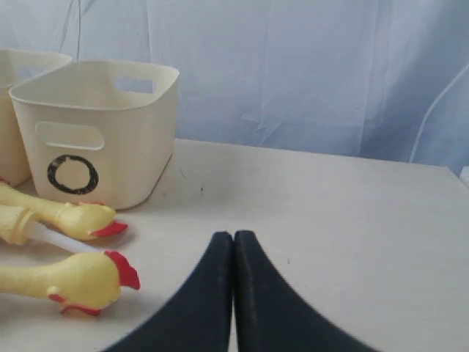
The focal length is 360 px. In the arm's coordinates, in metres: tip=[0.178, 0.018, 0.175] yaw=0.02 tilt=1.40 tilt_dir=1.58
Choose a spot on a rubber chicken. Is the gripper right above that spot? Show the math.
Rubber chicken: at (85, 221)
Where the gripper would land: below the picture
Offset right in the picture ≈ -0.149 m
Offset up in the picture ≈ 0.237 m
Picture right, in the arm's axes = (cos(yaw), sin(yaw)) = (cos(0.02), sin(0.02)) = (1.000, 0.020)
Picture up, in the arm's axes = (-sin(yaw), cos(yaw)) = (-0.020, 1.000)
Move = offset right · picture right + offset up · picture up = -0.149 · (1.000, 0.020) + 0.237 · (-0.020, 1.000) = (-0.154, 0.234) m
Target = tip + move = (0.178, 0.018) + (-0.154, 0.234) = (0.024, 0.252) m
Length of the move = √((-0.154)² + 0.234²) = 0.280 m
Lined up (within 0.02 m)? 0.280 ≥ 0.02, so no
